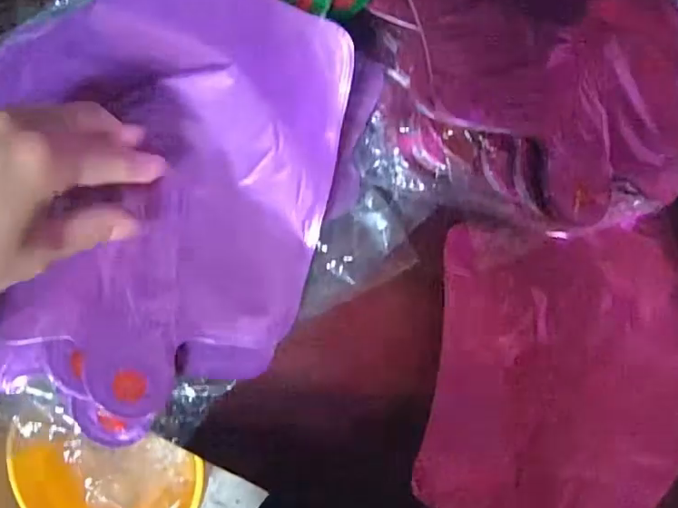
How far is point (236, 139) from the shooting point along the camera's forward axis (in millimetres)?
276

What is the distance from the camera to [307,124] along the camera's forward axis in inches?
10.27

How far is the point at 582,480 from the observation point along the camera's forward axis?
305 millimetres

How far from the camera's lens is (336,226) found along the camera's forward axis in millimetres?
307

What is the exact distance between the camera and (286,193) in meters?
0.275

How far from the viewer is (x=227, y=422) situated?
0.306 m

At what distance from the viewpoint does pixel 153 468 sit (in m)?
0.701

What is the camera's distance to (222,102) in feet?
0.910
